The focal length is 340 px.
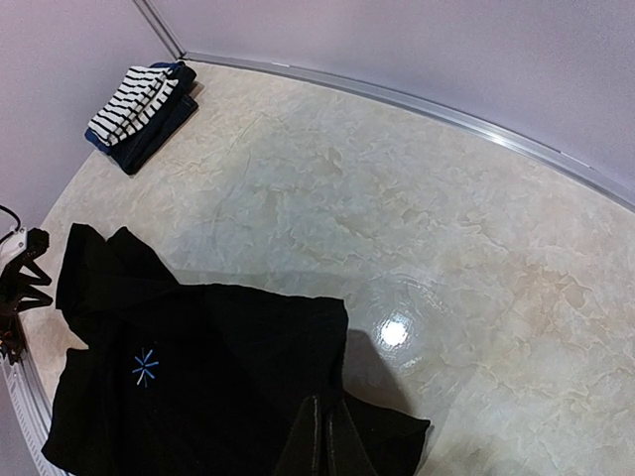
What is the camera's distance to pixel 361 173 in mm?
407

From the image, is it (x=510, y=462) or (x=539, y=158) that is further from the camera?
(x=539, y=158)

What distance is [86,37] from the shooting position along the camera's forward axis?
0.568m

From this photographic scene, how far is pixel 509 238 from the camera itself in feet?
1.038

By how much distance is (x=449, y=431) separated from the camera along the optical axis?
25.6 centimetres

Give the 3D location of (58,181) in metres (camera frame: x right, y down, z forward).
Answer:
(-0.657, -0.138, 0.670)

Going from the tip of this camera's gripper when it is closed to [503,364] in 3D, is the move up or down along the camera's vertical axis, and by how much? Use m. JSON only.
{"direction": "down", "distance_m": 0.066}

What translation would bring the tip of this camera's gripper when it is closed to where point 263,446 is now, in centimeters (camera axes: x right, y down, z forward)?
(-5.7, 15.8, 19.9)

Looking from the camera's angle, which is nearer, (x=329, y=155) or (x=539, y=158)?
(x=539, y=158)

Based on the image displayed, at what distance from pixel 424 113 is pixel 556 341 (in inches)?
12.72

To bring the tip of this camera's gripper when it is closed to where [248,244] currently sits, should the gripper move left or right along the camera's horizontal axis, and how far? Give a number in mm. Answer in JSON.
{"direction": "left", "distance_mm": 88}

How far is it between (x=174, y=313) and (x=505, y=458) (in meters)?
0.355

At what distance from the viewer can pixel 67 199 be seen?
62.0 centimetres

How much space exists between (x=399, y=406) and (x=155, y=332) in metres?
0.272

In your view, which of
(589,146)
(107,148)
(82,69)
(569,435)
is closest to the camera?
(569,435)

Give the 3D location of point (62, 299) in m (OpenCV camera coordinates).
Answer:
(-0.431, 0.106, 0.448)

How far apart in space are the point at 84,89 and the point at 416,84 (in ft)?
2.447

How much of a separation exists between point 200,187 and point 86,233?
228mm

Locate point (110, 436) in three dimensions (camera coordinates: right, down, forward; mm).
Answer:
(-267, 256, 324)

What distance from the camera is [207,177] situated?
1.597 feet

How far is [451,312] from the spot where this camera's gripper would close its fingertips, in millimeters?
248

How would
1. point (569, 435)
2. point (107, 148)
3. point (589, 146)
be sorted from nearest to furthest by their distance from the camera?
point (569, 435)
point (589, 146)
point (107, 148)

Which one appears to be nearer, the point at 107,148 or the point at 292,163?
the point at 292,163

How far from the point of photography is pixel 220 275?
0.402 metres

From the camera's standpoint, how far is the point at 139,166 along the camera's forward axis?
1.826ft

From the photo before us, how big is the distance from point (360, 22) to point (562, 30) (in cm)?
25.9

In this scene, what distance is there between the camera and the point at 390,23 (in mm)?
362
